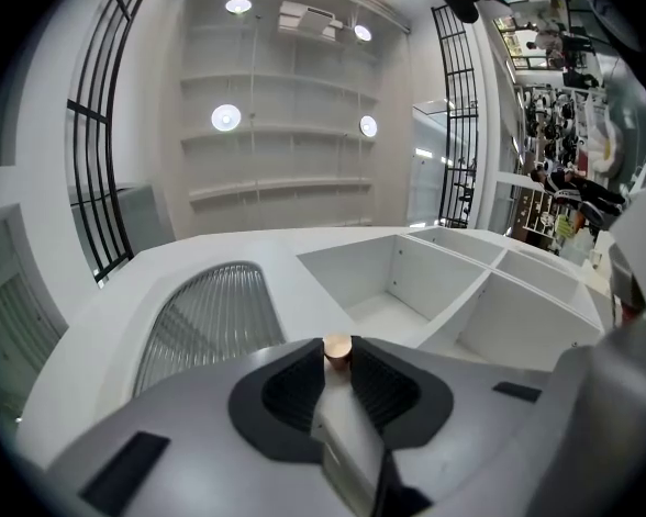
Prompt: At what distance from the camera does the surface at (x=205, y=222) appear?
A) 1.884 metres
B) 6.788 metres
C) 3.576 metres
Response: C

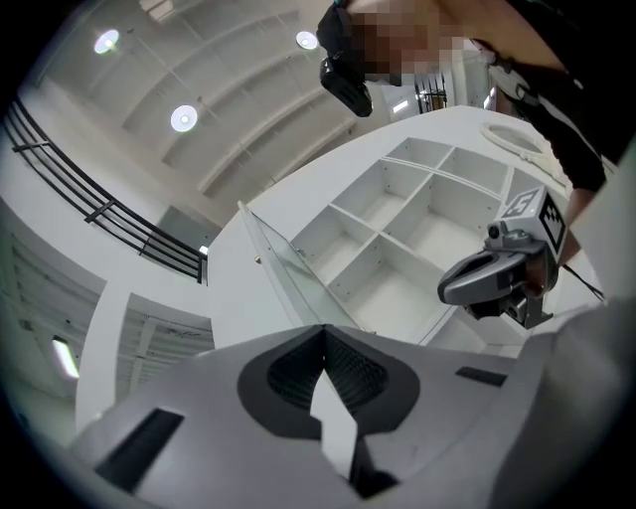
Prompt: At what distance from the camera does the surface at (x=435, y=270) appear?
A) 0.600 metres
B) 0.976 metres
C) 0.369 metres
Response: C

